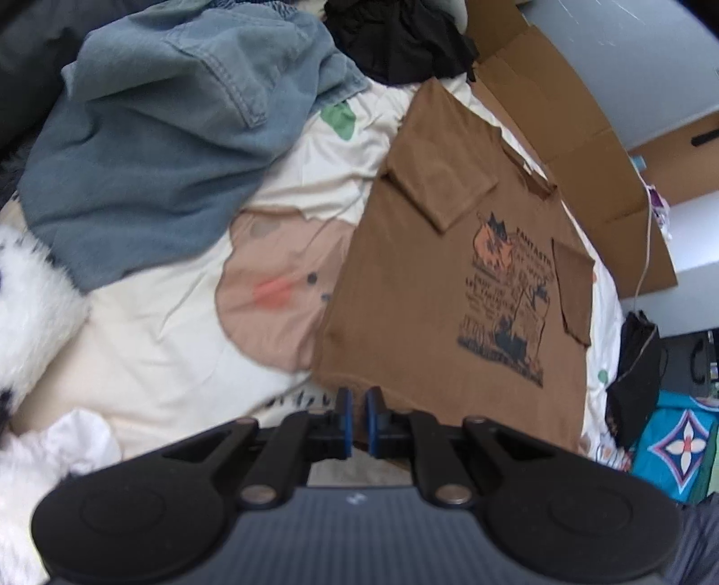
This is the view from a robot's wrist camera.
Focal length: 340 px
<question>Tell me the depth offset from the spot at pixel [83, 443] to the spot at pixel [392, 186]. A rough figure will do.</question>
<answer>~21 cm</answer>
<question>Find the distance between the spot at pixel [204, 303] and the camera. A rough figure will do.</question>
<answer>~25 cm</answer>
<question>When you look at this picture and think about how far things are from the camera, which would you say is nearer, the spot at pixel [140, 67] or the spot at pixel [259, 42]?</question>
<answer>The spot at pixel [140, 67]</answer>
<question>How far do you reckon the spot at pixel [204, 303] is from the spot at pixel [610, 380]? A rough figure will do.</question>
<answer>~87 cm</answer>
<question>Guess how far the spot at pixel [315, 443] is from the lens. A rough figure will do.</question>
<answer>~10 cm</answer>
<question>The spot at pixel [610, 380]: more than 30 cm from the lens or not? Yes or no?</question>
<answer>Yes</answer>
